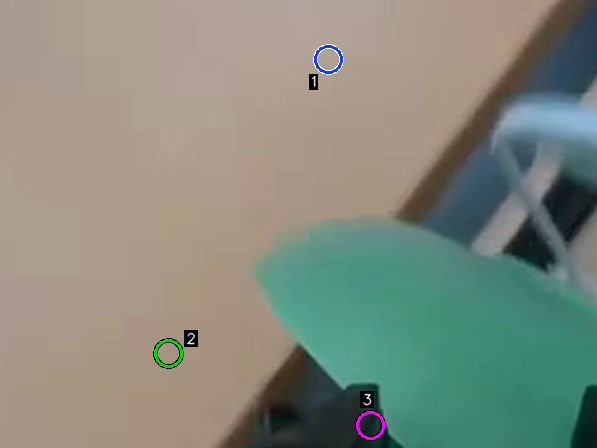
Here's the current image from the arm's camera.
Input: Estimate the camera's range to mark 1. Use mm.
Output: 494
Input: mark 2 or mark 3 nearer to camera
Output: mark 3
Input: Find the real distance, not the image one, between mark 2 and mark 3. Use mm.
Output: 385
